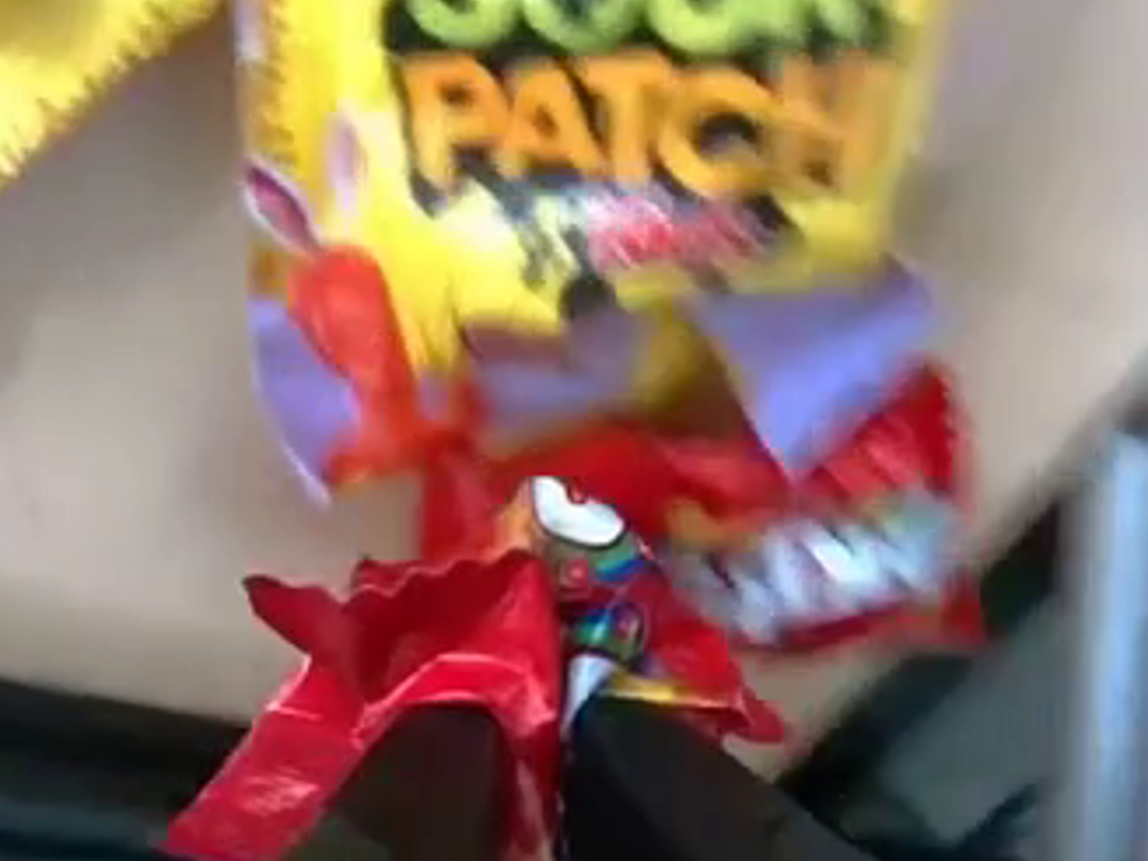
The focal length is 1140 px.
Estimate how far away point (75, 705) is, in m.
0.163
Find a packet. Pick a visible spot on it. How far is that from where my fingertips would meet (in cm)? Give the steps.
Where the fingertips would meet: at (532, 726), depth ≈ 11.0 cm
Packet: at (586, 85), depth ≈ 9.0 cm
Ahead = object depth - fingertip depth = 9.0 - 11.0 = -2.0 cm
Right of the fingertips ≈ 0.3 cm
Down from the fingertips ≈ -5.4 cm
Straight-line distance = sqrt(ahead^2 + right^2 + down^2) = sqrt((-2.0)^2 + 0.3^2 + (-5.4)^2) = 5.8 cm
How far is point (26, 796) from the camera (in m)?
0.157
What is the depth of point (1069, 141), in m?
0.130
